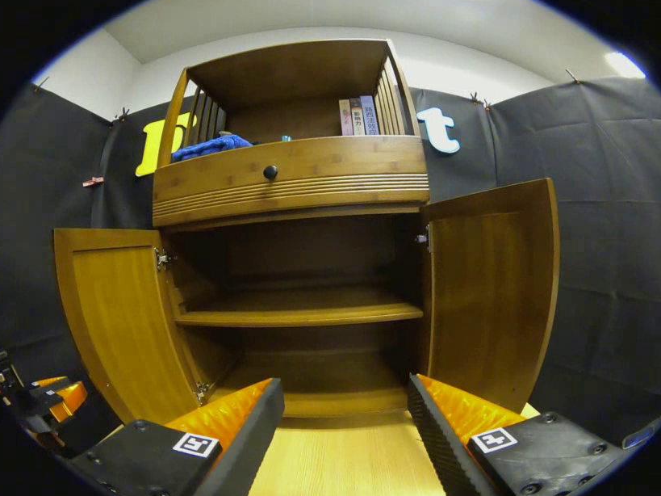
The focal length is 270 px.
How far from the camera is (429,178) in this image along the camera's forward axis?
990mm

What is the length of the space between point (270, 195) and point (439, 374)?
487 mm

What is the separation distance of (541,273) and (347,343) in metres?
0.77

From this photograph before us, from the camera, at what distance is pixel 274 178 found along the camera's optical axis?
1.443 feet

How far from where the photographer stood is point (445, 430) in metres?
0.07

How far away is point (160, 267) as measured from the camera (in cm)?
44.3

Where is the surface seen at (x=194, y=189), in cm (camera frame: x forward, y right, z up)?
(43.6, -26.0, 13.1)

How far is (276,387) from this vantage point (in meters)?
0.13

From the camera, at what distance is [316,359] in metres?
0.81

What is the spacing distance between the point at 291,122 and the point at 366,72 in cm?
31.8

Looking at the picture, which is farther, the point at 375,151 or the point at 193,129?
the point at 193,129

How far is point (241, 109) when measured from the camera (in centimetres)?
78.0

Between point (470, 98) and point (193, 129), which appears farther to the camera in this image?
point (470, 98)

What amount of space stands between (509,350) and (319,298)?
48.4 centimetres

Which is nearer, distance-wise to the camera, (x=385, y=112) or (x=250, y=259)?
(x=385, y=112)

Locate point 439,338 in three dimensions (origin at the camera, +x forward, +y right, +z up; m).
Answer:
(0.409, 0.197, -0.184)

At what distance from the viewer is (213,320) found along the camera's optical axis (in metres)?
0.49

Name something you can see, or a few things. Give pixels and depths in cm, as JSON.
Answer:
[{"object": "wooden shoe cabinet", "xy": [290, 182], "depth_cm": 44.2}, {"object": "blue cloth", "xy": [210, 145], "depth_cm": 47.6}]
